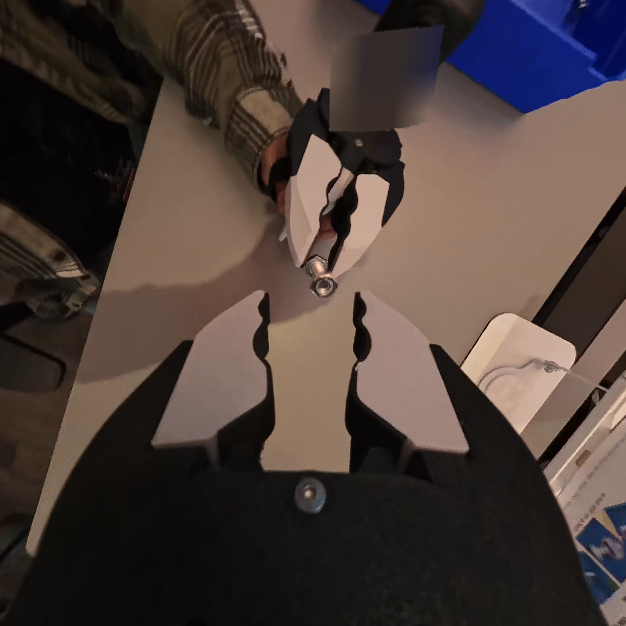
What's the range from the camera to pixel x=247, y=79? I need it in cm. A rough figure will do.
23
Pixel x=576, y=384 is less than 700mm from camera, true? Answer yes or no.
yes
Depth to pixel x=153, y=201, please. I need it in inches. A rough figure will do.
13
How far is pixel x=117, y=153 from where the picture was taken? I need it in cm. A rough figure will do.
38
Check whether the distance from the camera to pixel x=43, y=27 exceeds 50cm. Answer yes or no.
no
